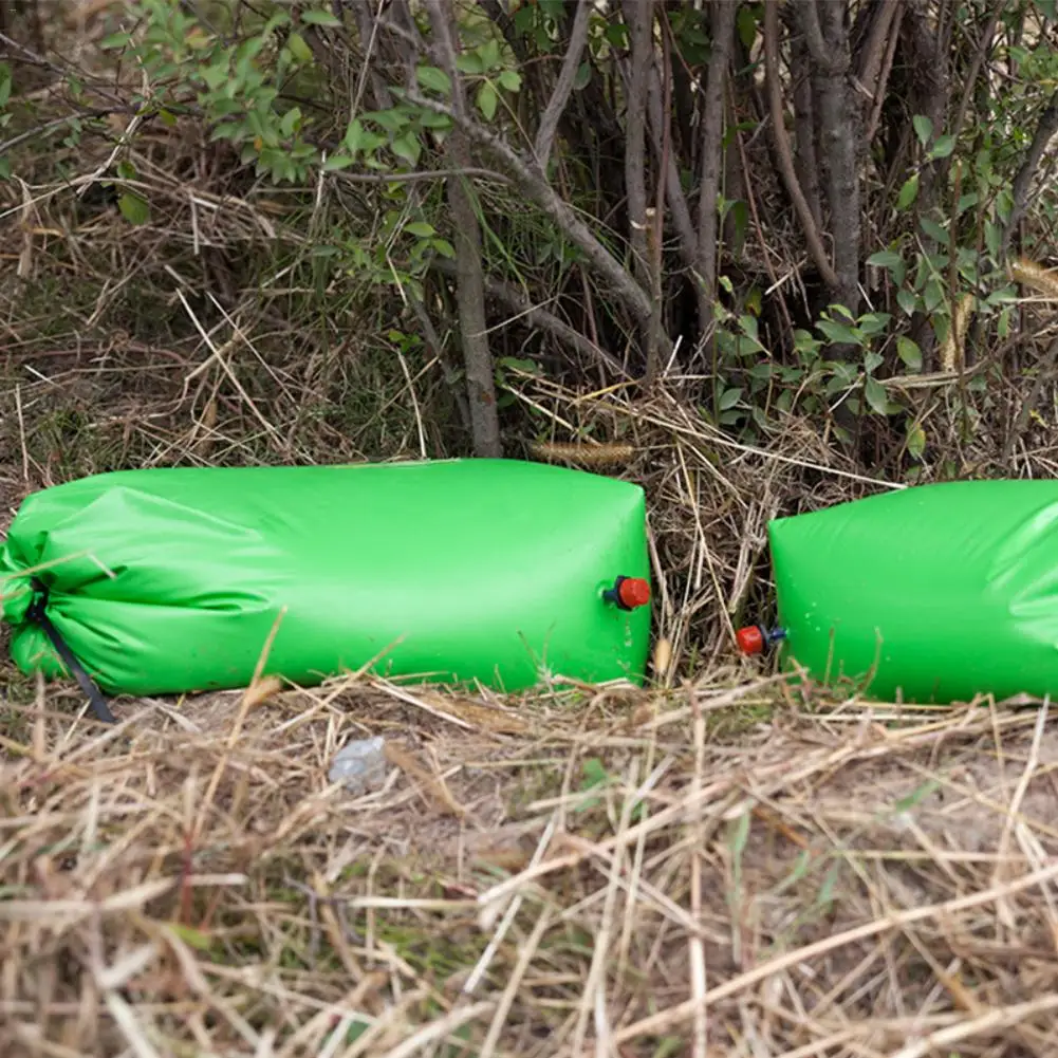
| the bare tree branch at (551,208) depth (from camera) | 2.39 meters. |
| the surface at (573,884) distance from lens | 1.91 meters. |
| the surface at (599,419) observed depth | 2.62 meters. |
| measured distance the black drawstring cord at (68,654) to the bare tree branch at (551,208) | 0.74 meters. |
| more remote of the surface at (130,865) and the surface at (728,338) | The surface at (728,338). |
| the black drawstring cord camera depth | 2.25 meters. |
